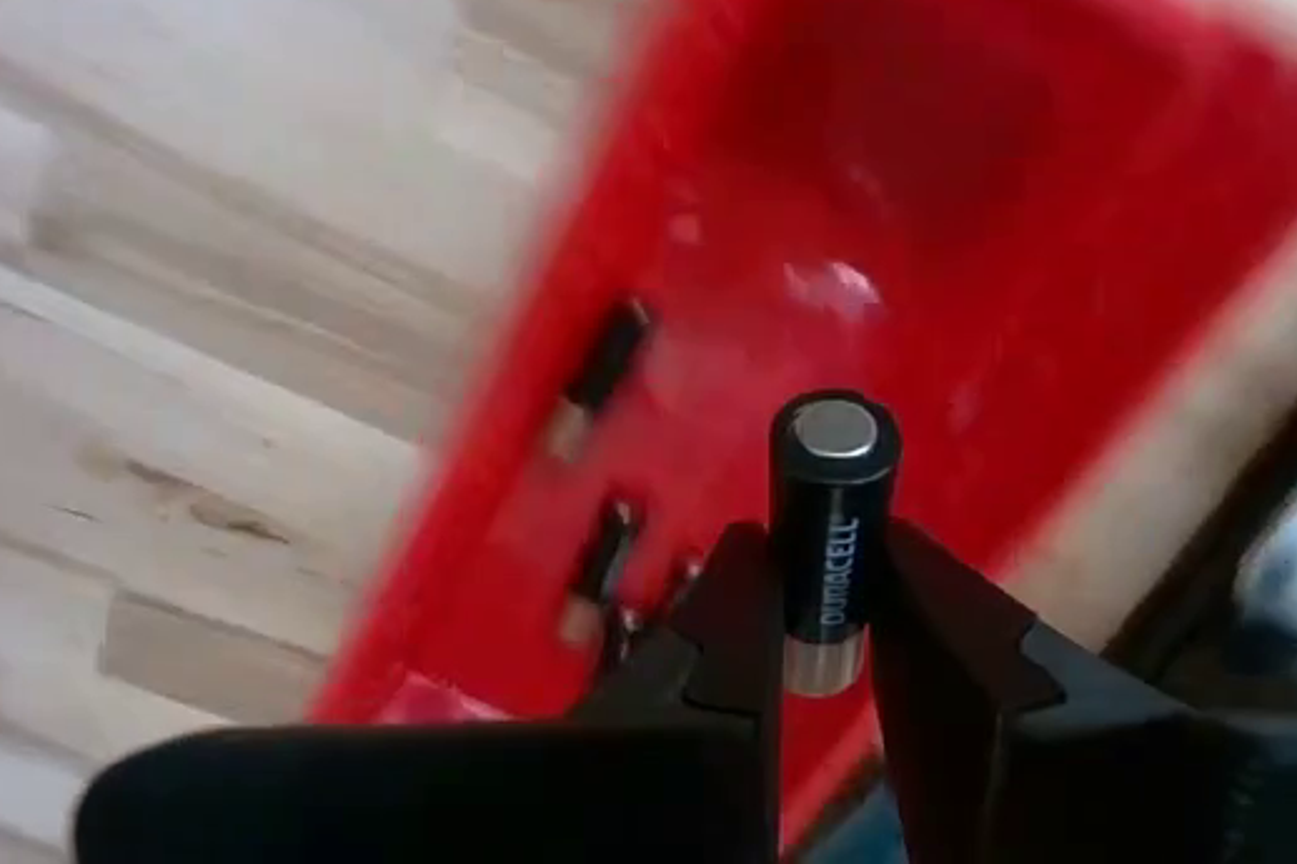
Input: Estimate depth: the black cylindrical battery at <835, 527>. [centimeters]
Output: 8.4 cm
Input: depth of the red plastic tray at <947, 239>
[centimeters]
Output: 22.0 cm
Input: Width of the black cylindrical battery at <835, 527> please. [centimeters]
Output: 1.2 cm
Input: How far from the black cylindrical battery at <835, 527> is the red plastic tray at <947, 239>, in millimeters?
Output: 155 mm
